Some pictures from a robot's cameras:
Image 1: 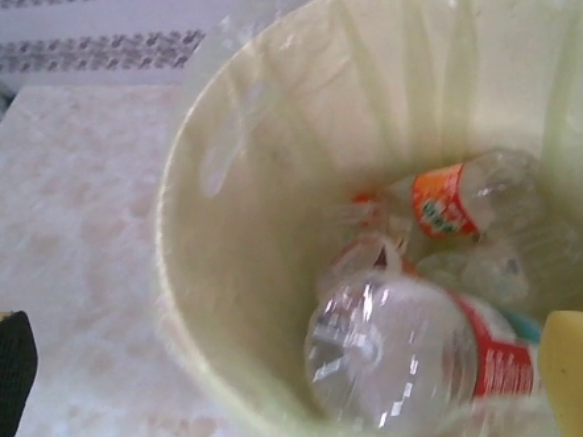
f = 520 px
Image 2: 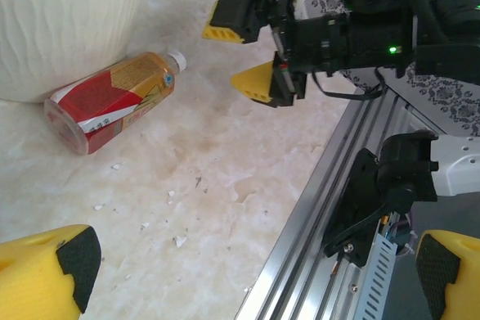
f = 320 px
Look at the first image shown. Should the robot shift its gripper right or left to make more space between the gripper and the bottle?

left

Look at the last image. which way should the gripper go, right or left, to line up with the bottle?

left

